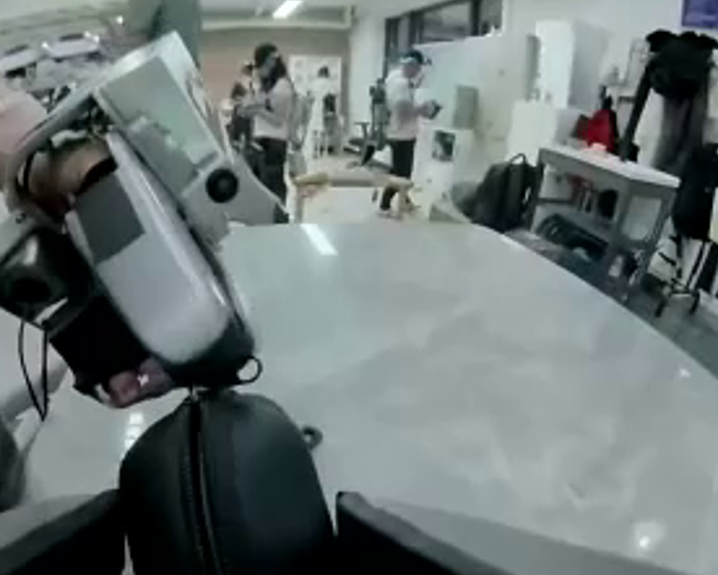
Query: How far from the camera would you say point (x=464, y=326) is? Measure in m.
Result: 0.432 m
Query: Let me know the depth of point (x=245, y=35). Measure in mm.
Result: 4719 mm
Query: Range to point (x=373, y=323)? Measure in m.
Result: 0.414 m
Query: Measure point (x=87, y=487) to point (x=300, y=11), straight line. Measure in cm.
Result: 602.9 cm
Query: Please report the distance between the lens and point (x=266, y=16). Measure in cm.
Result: 469.0 cm
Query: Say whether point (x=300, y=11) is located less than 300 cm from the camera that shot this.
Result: Nope
